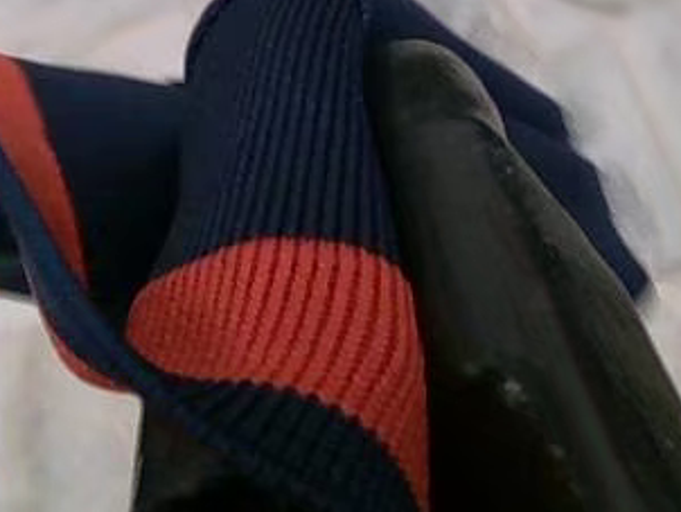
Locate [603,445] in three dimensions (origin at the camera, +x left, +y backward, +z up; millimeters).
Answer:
(-23, -87, -17)

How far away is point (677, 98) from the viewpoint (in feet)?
3.353

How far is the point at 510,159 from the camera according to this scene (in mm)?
74

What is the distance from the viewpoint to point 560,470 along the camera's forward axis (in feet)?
0.284

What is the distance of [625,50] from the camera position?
3.430ft

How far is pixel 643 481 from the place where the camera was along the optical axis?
3.39 inches

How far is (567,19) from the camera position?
3.493 ft

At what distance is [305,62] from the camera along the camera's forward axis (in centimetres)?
7.9

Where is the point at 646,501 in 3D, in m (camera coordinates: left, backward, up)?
(-0.026, -0.085, -0.021)

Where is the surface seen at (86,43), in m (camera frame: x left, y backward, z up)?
(0.304, -1.050, 0.253)

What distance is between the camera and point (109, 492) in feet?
2.880

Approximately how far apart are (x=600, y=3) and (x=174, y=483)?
1.088 metres

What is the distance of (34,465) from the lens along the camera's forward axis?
886 mm

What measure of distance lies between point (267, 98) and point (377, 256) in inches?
0.72
